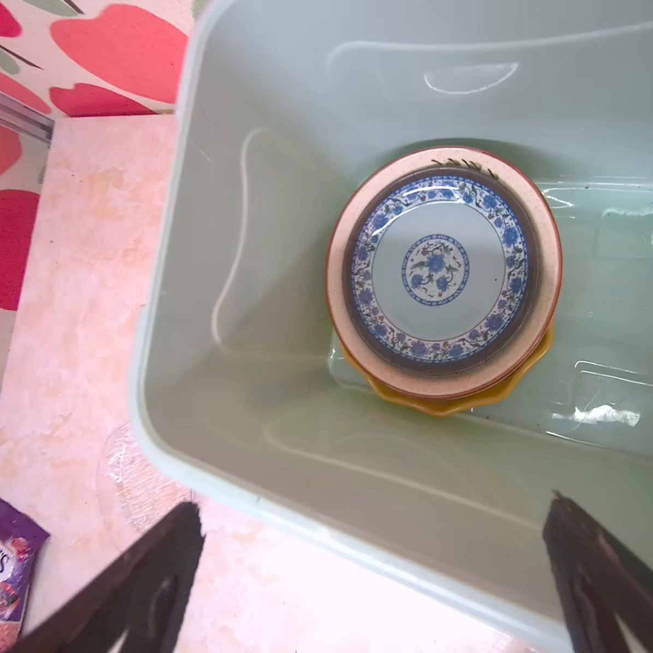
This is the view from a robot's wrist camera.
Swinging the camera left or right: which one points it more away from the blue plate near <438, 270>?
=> left
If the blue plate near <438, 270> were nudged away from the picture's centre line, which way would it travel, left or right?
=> right
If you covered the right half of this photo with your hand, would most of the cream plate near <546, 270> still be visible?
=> no
